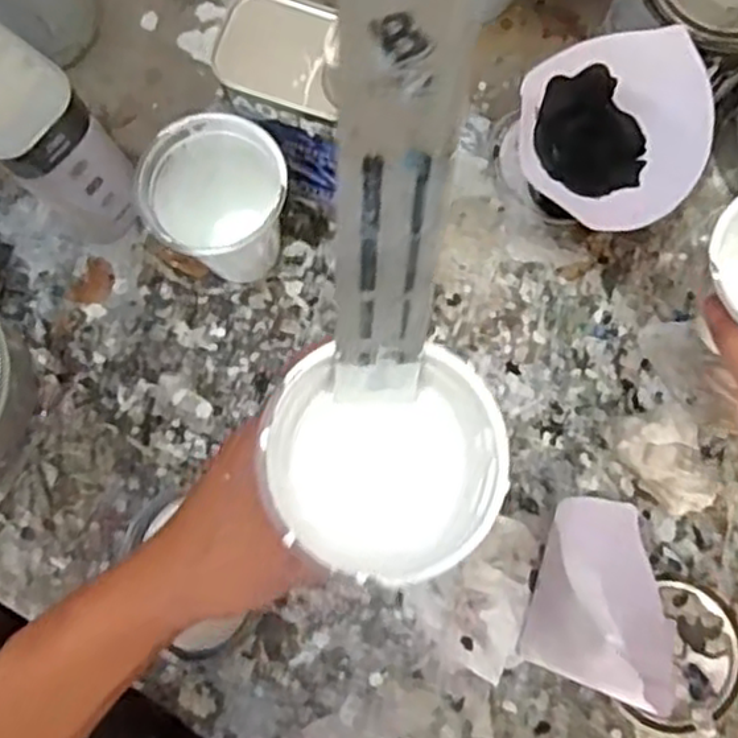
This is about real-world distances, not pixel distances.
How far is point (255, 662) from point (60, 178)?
332 mm

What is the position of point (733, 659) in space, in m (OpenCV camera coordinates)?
(0.230, 0.178, 0.580)

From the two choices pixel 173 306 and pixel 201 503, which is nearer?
pixel 201 503

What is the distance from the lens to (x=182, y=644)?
21.75 inches

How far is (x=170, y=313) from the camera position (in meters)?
0.606

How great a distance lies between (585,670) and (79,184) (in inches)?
15.88

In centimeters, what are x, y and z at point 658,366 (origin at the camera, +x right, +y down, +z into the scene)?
(20.0, -0.6, 60.4)

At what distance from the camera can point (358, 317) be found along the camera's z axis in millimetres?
289

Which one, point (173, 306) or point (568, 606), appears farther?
point (173, 306)

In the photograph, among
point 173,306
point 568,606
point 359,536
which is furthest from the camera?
point 173,306

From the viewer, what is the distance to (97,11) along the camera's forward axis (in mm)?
632

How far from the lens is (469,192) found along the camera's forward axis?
614 millimetres

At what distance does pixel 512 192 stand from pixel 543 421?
16.5 cm

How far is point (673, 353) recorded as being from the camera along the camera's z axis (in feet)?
1.980

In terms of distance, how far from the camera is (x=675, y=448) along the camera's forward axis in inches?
22.04

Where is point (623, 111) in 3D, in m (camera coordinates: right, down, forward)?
(0.165, -0.169, 0.541)

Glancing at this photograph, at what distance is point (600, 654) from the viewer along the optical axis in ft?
1.598

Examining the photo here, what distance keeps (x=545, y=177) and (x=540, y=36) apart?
0.178m

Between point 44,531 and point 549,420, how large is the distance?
1.153 ft

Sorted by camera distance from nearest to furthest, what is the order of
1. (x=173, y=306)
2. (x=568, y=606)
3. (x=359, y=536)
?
(x=359, y=536)
(x=568, y=606)
(x=173, y=306)

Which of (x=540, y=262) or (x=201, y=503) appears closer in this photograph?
(x=201, y=503)

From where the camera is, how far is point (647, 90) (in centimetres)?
51.7

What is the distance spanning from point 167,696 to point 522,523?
0.836 ft
